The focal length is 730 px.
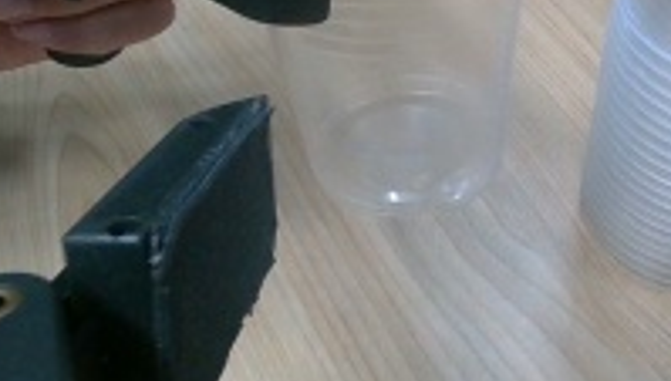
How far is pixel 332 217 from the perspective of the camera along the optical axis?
0.268 meters

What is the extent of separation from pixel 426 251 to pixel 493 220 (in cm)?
2.7

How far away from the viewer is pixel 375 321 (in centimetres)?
23.9

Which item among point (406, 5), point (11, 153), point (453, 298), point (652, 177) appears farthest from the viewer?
point (11, 153)

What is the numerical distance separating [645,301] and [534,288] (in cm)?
3.6

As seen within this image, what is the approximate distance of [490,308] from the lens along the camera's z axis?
0.774 feet

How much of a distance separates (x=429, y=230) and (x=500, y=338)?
0.155ft

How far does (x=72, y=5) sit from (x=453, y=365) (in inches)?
5.90

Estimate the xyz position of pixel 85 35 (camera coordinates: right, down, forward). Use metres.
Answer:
(-0.070, -0.045, 0.217)

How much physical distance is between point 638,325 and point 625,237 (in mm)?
28

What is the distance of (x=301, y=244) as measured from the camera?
263 millimetres

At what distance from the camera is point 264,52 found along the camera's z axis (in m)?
0.334

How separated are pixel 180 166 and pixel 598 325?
180mm

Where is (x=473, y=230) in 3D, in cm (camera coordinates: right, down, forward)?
(4.9, 1.4, 25.6)

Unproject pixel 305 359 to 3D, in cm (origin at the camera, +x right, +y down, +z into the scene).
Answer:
(-0.8, 5.1, 23.5)

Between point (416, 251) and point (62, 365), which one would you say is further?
point (416, 251)

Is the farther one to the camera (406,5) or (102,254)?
(406,5)

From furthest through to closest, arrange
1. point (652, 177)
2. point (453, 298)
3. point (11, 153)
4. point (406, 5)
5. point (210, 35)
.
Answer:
point (210, 35)
point (11, 153)
point (453, 298)
point (652, 177)
point (406, 5)

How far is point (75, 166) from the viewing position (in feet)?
0.989

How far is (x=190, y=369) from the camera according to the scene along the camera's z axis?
80 mm

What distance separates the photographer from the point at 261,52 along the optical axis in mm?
334

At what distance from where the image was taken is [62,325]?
0.227 ft

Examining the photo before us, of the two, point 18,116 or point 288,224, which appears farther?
point 18,116
